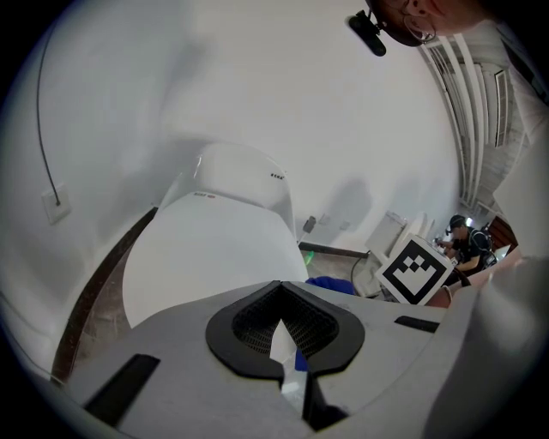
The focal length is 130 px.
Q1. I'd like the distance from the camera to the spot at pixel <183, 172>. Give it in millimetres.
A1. 332

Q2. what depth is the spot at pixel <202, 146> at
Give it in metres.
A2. 0.595

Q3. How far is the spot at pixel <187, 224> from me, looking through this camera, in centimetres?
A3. 25.4

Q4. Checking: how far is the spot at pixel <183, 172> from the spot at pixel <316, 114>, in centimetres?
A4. 75.6

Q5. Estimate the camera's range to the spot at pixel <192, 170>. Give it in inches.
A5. 14.0

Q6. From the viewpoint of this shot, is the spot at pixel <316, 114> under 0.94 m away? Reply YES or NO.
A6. YES

